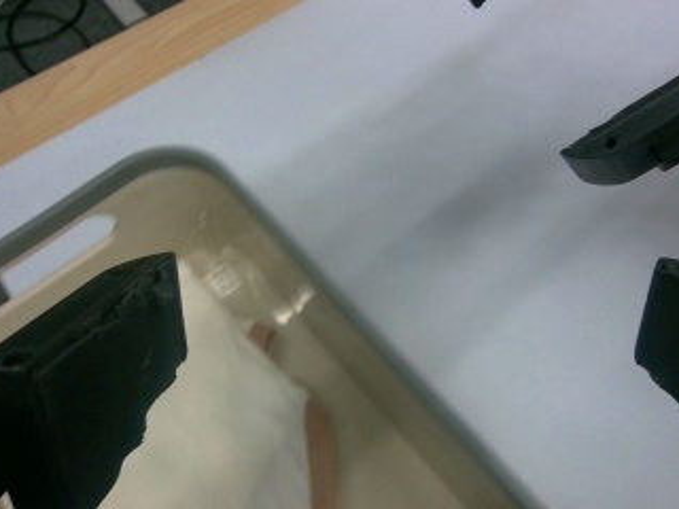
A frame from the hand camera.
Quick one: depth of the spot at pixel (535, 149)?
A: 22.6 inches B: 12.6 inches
B
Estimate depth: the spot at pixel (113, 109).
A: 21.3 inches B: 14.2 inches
B
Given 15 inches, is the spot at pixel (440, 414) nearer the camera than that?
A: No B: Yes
B
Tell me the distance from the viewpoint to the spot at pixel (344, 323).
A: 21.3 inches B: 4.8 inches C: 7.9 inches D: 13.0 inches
C
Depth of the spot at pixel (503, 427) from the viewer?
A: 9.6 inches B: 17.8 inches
A
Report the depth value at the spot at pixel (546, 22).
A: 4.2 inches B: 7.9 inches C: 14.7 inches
C
